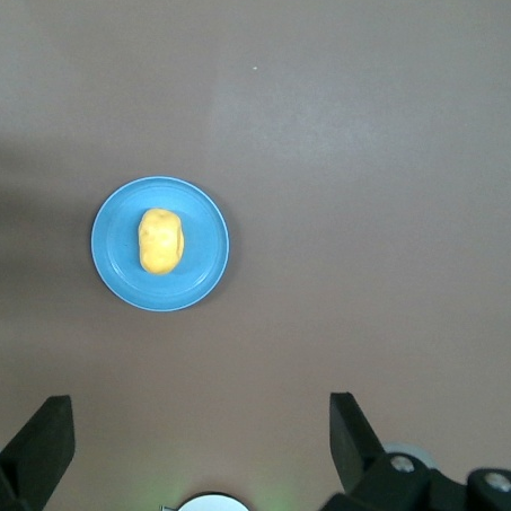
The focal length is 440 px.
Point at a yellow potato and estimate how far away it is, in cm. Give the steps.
Pixel: (161, 240)
Endpoints: (161, 209), (161, 273)
Size in the image = 273 - 209 = 64 px
Real size: about 9.0 cm
Distance from the camera = focal length * real size / size in the image = 440 * 9.0 / 64 = 61.9 cm
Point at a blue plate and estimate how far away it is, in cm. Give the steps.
Pixel: (172, 291)
Endpoints: (91, 243), (228, 243)
Size in the image = 228 - 91 = 137 px
Real size: about 20.0 cm
Distance from the camera = focal length * real size / size in the image = 440 * 20.0 / 137 = 64.2 cm
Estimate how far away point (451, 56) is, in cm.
61.2
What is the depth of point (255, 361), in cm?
69.4
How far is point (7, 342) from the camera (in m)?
0.687
